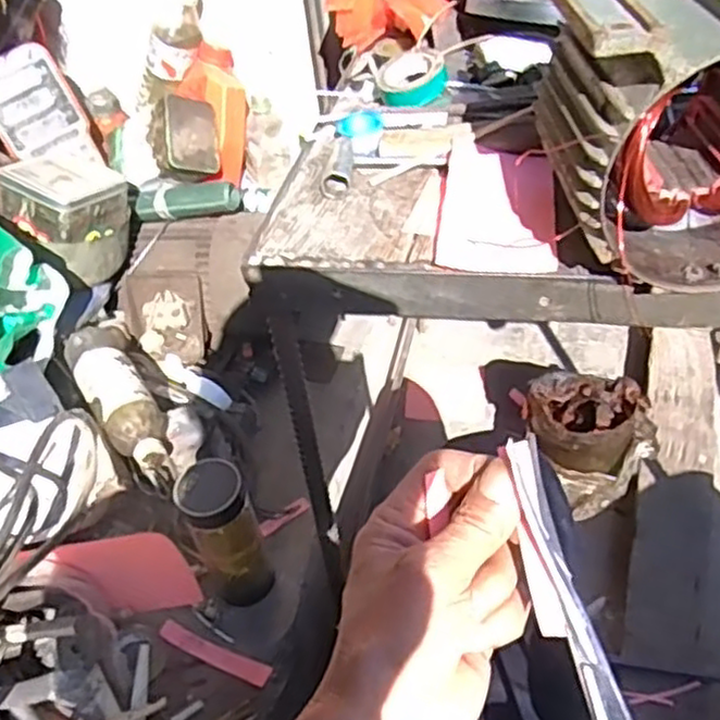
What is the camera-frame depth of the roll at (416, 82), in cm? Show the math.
Edges: (375, 80), (448, 80)
Physical size across the view: about 6.6 cm
Size in the image = 448 - 375 = 73 px
Focal length: about 750 px
Depth = focal length * physical size / size in the image = 750 * 6.6 / 73 = 67.8 cm
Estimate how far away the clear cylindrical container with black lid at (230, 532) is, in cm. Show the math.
Edges: (195, 463), (260, 599)
Physical size across the view: about 15.5 cm
Size in the image = sqrt((260 - 195)^2 + (599 - 463)^2) = 151 px
Depth = focal length * physical size / size in the image = 750 * 15.5 / 151 = 77.0 cm
